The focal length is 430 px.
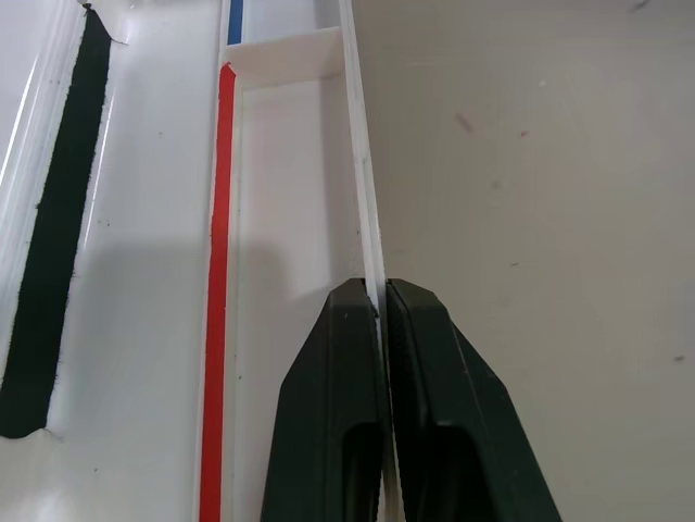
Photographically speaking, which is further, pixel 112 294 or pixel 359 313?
pixel 112 294

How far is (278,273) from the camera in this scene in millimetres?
112

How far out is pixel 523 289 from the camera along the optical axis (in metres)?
0.104

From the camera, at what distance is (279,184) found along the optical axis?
0.401 feet

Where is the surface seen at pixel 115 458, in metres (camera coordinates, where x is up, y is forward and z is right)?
(-0.045, 0.096, -0.052)

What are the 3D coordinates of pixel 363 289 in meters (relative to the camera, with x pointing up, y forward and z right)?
(-0.006, 0.089, 0.004)

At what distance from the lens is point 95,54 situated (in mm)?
130

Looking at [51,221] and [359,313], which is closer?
[359,313]

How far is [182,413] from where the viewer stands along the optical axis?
98mm

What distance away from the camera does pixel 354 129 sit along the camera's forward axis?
11.4 centimetres

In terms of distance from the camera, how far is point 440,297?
3.92 inches

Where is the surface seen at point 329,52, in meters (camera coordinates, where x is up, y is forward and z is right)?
(0.065, 0.131, -0.005)

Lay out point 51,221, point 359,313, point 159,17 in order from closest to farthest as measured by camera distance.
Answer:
point 359,313 < point 51,221 < point 159,17

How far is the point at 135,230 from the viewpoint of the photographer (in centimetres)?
11.7

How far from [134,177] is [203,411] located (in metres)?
0.070

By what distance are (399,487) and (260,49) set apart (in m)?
0.125

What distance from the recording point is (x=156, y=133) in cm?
12.9

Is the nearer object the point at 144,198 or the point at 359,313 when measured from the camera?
the point at 359,313

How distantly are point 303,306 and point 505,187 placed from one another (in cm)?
6.3

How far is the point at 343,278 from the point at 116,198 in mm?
70

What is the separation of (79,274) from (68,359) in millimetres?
22

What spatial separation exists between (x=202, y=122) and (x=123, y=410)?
0.277 feet

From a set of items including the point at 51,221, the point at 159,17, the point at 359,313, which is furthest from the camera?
the point at 159,17
